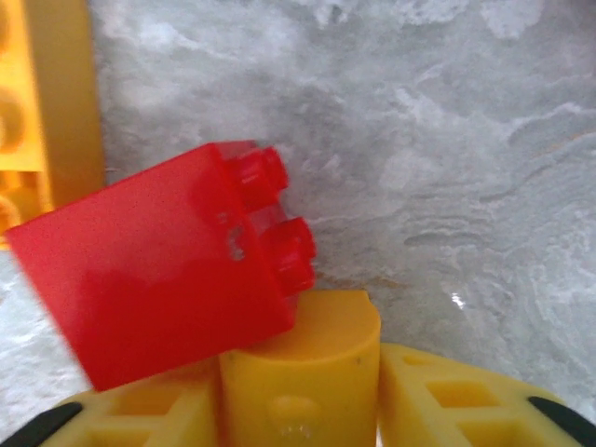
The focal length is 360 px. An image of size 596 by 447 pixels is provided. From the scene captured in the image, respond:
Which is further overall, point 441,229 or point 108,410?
point 441,229

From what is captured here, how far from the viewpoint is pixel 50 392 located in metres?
0.102

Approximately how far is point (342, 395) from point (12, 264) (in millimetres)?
89

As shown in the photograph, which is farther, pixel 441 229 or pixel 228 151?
pixel 441 229

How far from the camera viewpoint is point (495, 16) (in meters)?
0.073

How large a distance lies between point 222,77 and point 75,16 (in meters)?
0.031

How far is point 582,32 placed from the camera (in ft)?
0.237

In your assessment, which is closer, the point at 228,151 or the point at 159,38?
the point at 228,151

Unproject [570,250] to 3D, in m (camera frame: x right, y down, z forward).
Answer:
(0.062, 0.006, 0.083)

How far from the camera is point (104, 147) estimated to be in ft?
0.277

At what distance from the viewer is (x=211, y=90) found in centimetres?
8.0

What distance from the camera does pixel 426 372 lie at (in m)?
0.073

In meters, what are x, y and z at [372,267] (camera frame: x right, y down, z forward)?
(0.017, 0.010, 0.087)

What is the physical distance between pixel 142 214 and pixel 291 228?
0.026 m

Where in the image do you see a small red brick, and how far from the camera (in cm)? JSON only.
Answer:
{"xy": [168, 279], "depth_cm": 5.7}

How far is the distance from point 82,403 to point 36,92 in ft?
0.184

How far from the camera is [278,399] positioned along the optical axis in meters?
0.065

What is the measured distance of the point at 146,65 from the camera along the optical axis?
79 mm
